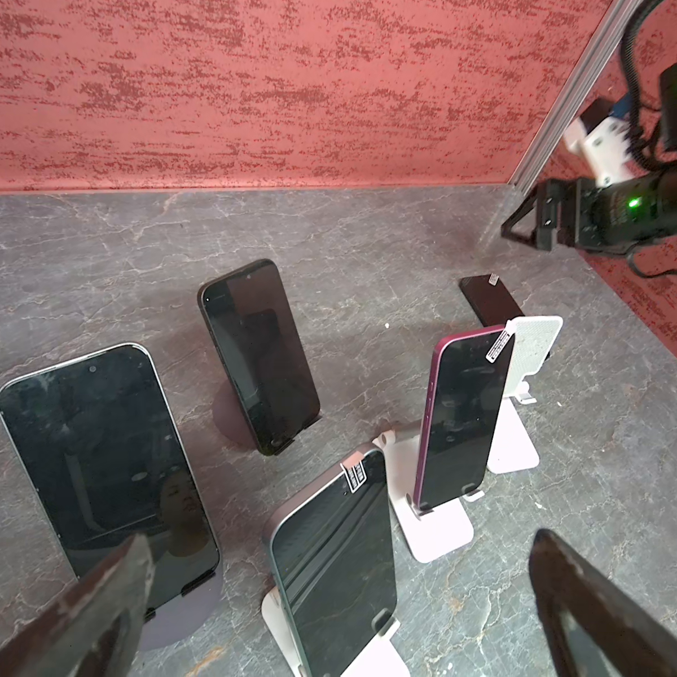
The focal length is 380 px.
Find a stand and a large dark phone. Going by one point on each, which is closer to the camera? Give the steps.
Stand: pixel (436, 532), depth ~ 34.7 cm
Large dark phone: pixel (241, 302), depth ~ 29.2 cm
Compare the depths: 29.2 < 34.7
Closer to the camera: large dark phone
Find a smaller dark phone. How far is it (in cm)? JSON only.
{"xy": [497, 308], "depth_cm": 54.7}
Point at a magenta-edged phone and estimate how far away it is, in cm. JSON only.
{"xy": [470, 360], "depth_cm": 26.9}
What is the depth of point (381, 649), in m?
0.29
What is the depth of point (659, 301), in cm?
65.3
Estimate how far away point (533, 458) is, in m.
0.42
